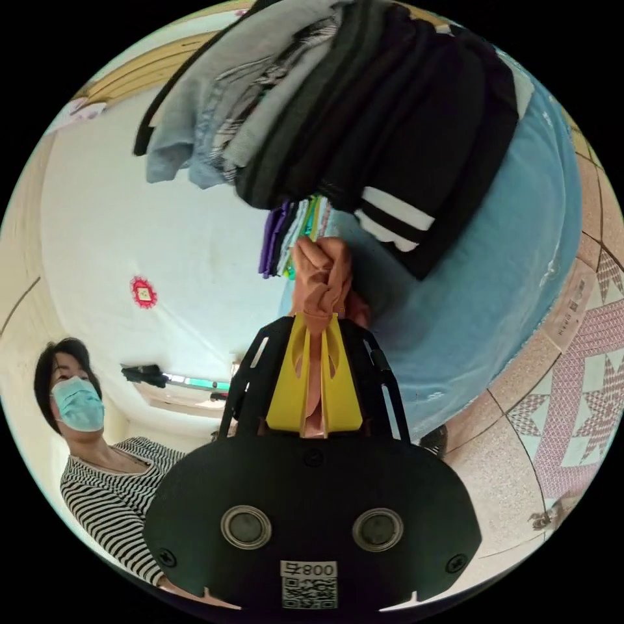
Looking at the spot at pixel [271, 157] and the spot at pixel [358, 205], the camera sits closer to the spot at pixel [271, 157].
Looking at the spot at pixel [168, 314] and the spot at pixel [433, 230], the camera sits closer to the spot at pixel [433, 230].
Looking at the spot at pixel [382, 325] and the spot at pixel [472, 353], the camera sits closer to the spot at pixel [472, 353].
Seen from the camera, the spot at pixel [323, 179] lies at a depth of thirteen centimetres.
Measured in 3D, the distance from the spot at pixel [358, 205] to the spot at pixel [472, 353] is nineteen centimetres.
